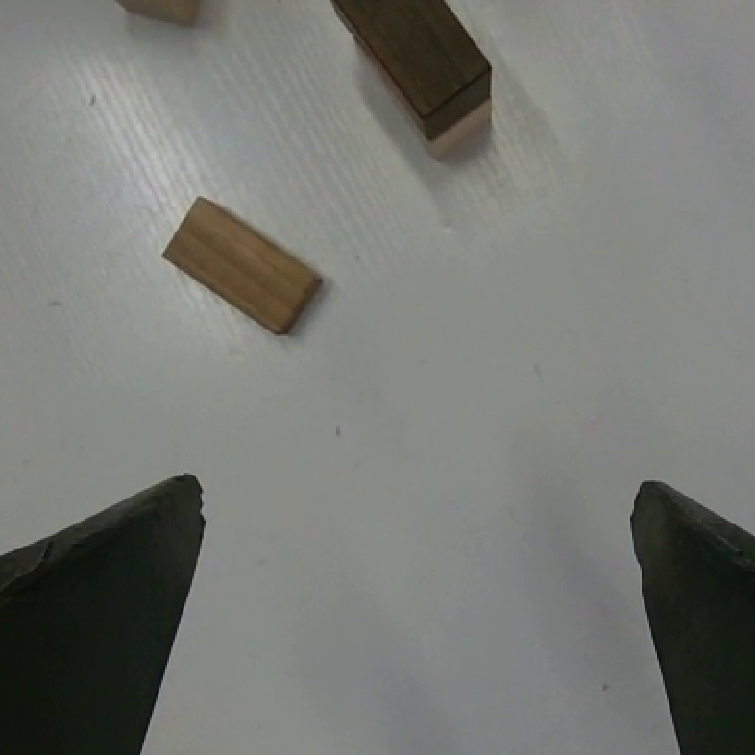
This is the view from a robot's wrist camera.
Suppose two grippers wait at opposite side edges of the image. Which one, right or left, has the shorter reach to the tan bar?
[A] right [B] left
[B] left

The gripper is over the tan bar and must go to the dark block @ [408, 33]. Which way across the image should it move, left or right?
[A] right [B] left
[A] right

